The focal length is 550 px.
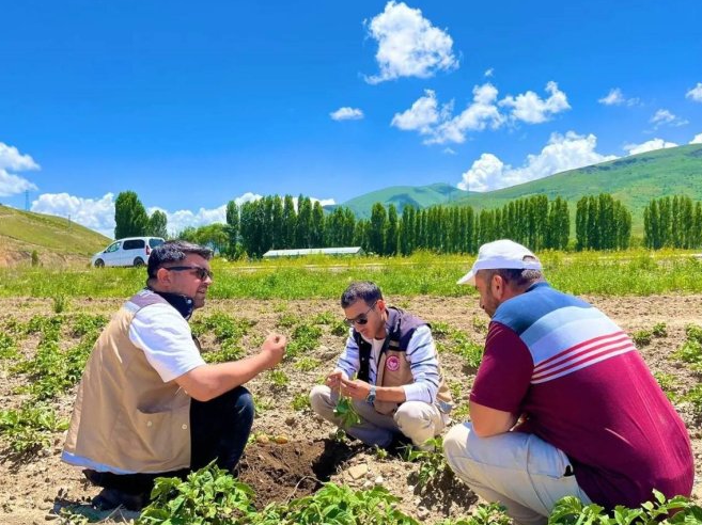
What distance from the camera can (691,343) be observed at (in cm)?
660

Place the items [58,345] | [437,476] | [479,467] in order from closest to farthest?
[479,467] < [437,476] < [58,345]

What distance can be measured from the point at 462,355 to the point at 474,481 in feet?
14.2

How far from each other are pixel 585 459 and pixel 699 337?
570 cm

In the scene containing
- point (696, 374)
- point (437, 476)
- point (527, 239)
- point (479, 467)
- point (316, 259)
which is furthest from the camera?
point (527, 239)

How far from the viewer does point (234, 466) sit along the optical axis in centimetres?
353

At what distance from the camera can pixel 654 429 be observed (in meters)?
2.35

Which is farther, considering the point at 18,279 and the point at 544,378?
the point at 18,279

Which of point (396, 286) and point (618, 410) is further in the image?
point (396, 286)

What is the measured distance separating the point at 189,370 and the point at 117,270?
59.1 feet

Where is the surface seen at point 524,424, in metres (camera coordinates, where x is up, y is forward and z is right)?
(-0.83, 2.79, 0.89)

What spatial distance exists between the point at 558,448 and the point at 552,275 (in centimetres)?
1334

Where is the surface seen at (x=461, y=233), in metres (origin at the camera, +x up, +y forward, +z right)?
(3.85, 72.28, 14.49)

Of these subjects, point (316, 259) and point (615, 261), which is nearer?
point (615, 261)

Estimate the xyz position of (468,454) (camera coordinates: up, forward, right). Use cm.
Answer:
(-101, 288, 62)

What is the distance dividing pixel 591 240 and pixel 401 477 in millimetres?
75507

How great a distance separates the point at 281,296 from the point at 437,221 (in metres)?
60.2

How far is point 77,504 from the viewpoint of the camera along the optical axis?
347 centimetres

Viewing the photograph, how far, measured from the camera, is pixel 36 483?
410cm

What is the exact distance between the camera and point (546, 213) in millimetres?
71876

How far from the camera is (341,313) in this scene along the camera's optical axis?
10362 mm

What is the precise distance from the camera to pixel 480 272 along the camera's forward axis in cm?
286

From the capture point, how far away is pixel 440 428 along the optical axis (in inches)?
166
